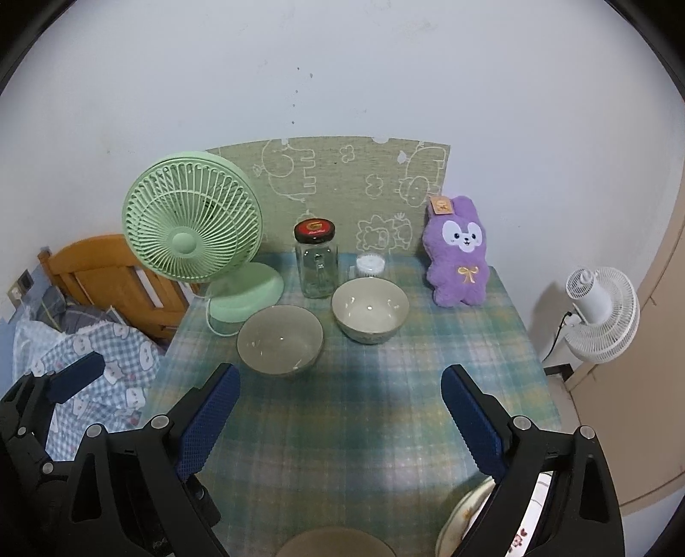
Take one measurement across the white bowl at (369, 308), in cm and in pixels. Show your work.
Actual span: about 12.1 cm
Opposite edges: (340, 286), (398, 329)
Apparent span = sqrt((398 - 340)^2 + (329 - 286)^2) = 72 px
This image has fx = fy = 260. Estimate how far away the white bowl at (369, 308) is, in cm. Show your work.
Depth = focal length * actual span / apparent span = 260 * 12.1 / 72 = 43.7 cm
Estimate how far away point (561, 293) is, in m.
0.67
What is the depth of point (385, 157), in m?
0.46
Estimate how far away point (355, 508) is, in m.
0.25
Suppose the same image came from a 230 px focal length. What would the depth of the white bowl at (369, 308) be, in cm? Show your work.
Depth = focal length * actual span / apparent span = 230 * 12.1 / 72 = 38.7 cm
